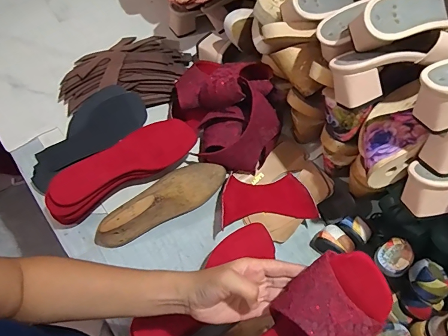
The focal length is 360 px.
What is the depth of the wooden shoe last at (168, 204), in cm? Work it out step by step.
Opposite edges: (94, 237), (226, 170)
True size: about 24.7 cm
Apparent size = sqrt((226 - 94)^2 + (237 - 170)^2) = 148 px
Depth = focal length * true size / apparent size = 360 * 24.7 / 148 = 60.1 cm
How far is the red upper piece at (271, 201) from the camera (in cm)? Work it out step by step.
Opposite edges: (221, 214), (316, 204)
True size: about 16.9 cm
Apparent size = sqrt((316 - 221)^2 + (214 - 204)^2) = 96 px
Depth = focal length * true size / apparent size = 360 * 16.9 / 96 = 63.4 cm
